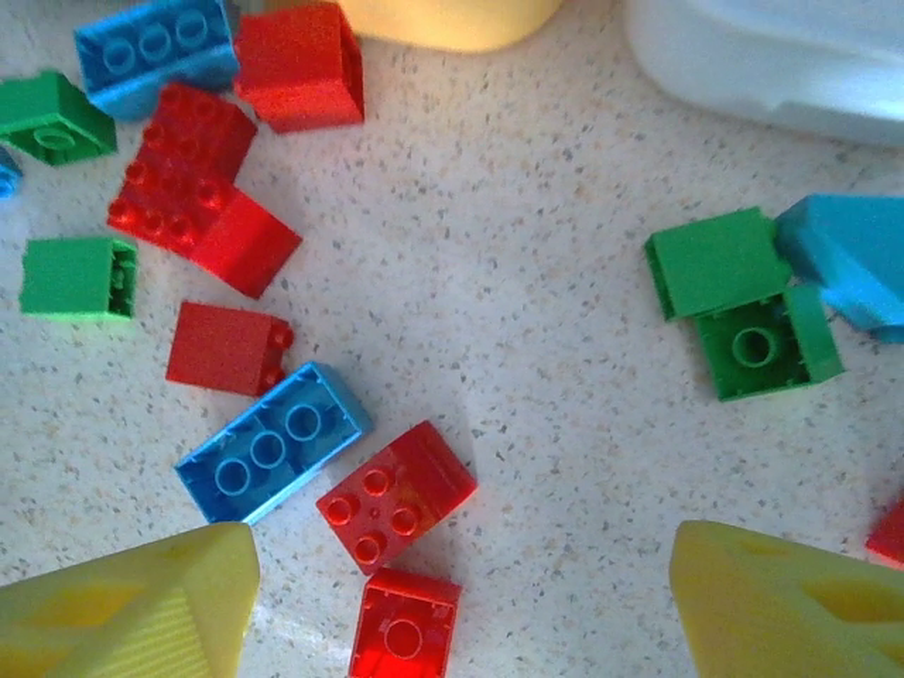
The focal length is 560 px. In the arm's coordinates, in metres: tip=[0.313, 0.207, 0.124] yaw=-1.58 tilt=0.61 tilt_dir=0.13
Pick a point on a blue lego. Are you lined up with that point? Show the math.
Blue lego: at (271, 441)
Where the gripper would land if it went straight down: (492, 482)
Gap right in the picture ≈ -0.079 m
Gap up in the picture ≈ 0.016 m
Picture right, in the arm's axes = (cos(yaw), sin(yaw)) = (cos(-1.58), sin(-1.58)) = (-0.009, -1.000)
Picture up, in the arm's axes = (-sin(yaw), cos(yaw)) = (1.000, -0.009)
Move = gap right × picture right + gap up × picture up = -0.079 × (-0.009, -1.000) + 0.016 × (1.000, -0.009) = (0.017, 0.079) m
New position = tip + move = (0.313, 0.207) + (0.017, 0.079) = (0.330, 0.286) m
Distance to move = √(0.017² + 0.079²) = 0.081 m
Lined up (within 0.02 m)? 0.081 ≥ 0.02, so no
